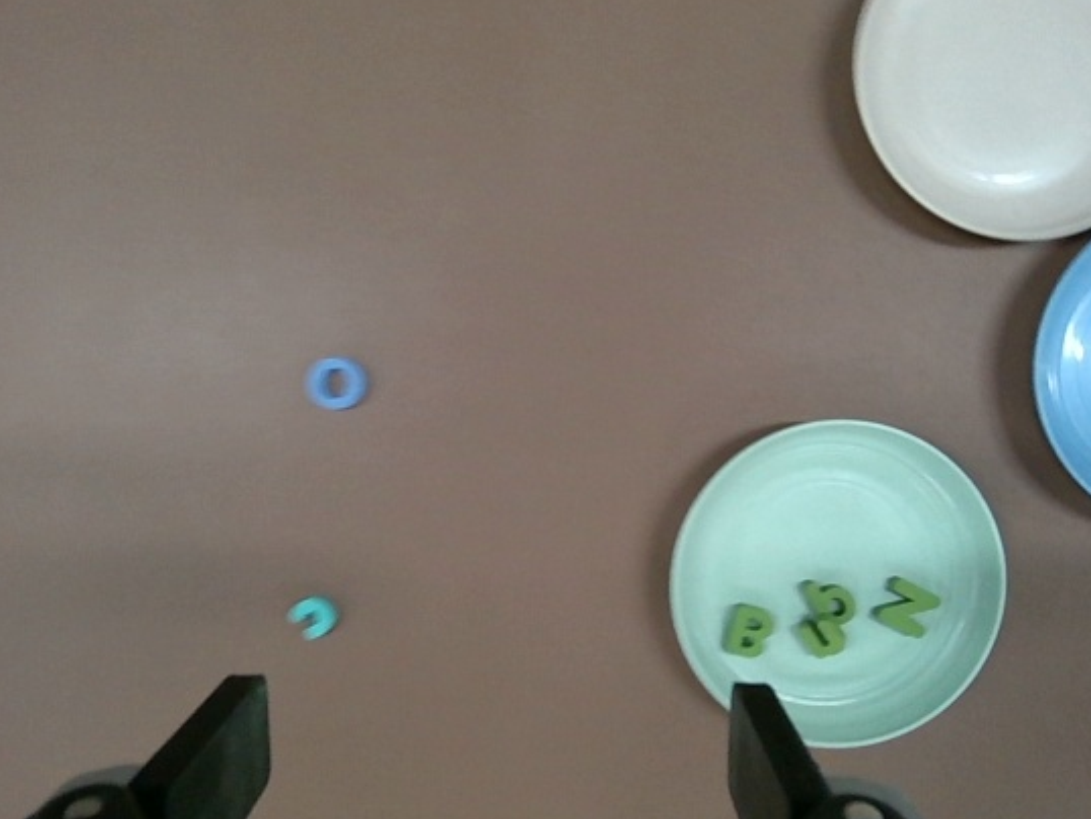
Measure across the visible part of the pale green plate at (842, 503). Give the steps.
True size ≈ 18.9 cm
Edge pixels: (689, 510), (991, 650)
Size in the image = sqrt((991 - 689)^2 + (650 - 510)^2) = 333 px
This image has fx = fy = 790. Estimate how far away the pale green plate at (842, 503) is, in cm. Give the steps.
Distance from the camera = focal length * true size / size in the image = 790 * 18.9 / 333 = 44.8 cm
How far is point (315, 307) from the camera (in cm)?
48.1
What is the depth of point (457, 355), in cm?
48.0
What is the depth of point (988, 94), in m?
0.458
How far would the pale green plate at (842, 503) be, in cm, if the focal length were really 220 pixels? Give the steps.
Distance from the camera = focal length * true size / size in the image = 220 * 18.9 / 333 = 12.5 cm
